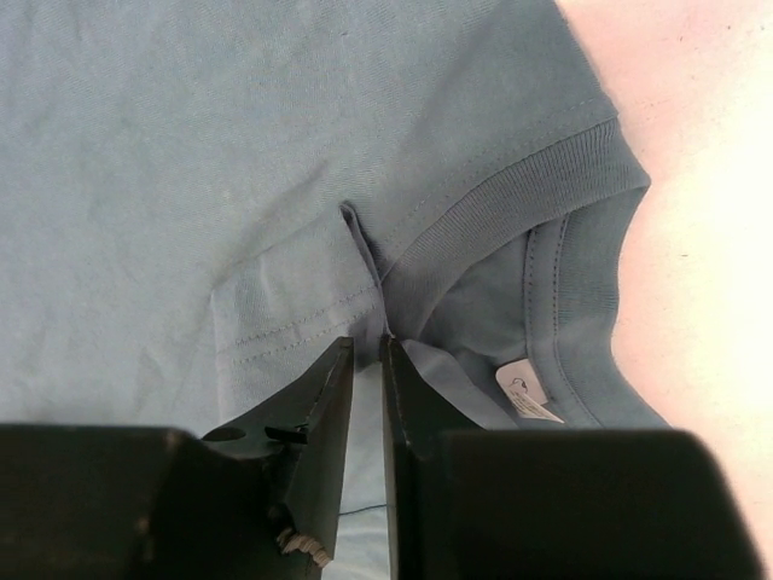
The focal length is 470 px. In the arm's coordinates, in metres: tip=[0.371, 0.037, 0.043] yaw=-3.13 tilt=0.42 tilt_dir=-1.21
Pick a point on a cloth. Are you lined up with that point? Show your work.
Cloth: at (245, 184)
Spot straight below the gripper: (373, 329)
Gap right in the image ≈ -0.045 m
Gap up in the image ≈ 0.044 m
Image right, in the arm's axes = (cos(yaw), sin(yaw)) = (cos(-3.13), sin(-3.13)) = (-1.000, -0.012)
Image up, in the arm's axes = (-sin(yaw), cos(yaw)) = (0.012, -1.000)
Move = gap right · image right + gap up · image up = -0.045 · (-1.000, -0.012) + 0.044 · (0.012, -1.000) = (0.046, -0.043) m
Target = tip + move = (0.371, 0.037) + (0.046, -0.043) = (0.417, -0.006) m
Distance to move = √(0.046² + (-0.043)²) = 0.063 m
Lined up (within 0.02 m)? 0.063 ≥ 0.02, so no
